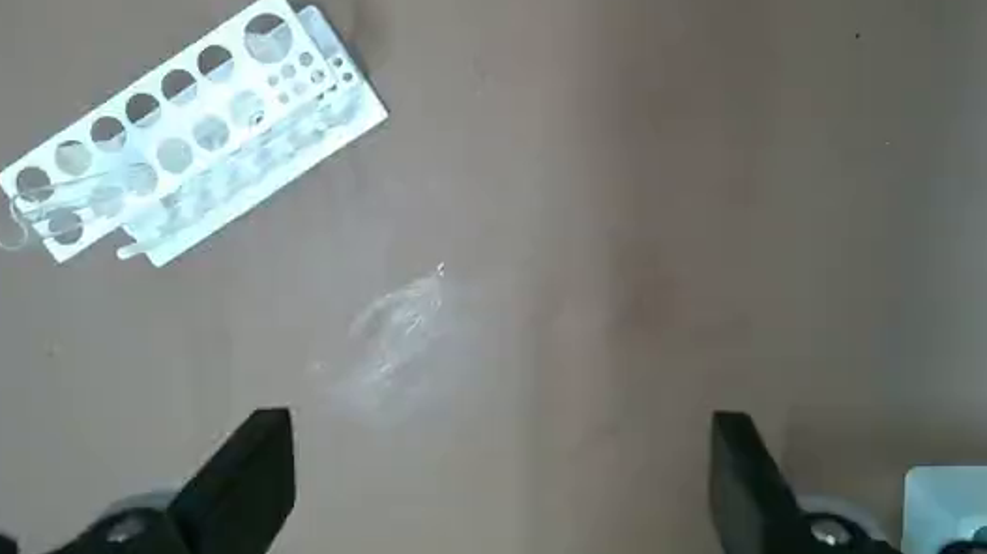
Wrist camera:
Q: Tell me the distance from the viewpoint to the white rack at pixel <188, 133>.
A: About 46.3 cm
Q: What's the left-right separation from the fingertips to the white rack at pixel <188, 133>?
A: 22.5 cm to the left
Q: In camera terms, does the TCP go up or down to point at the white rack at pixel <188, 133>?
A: Up
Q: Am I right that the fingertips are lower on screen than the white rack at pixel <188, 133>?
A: Yes
